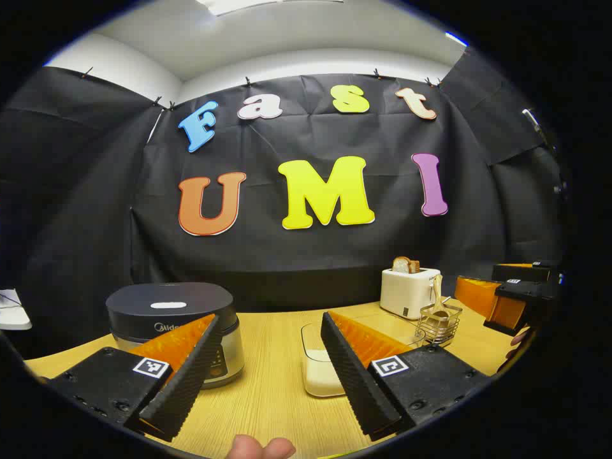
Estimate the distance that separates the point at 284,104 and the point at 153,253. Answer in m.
0.99m
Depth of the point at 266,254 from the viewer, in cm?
70cm
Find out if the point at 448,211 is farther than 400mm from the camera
Yes
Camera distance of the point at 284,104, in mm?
793mm
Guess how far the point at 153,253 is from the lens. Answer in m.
0.71m
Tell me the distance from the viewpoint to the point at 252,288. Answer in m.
0.68m
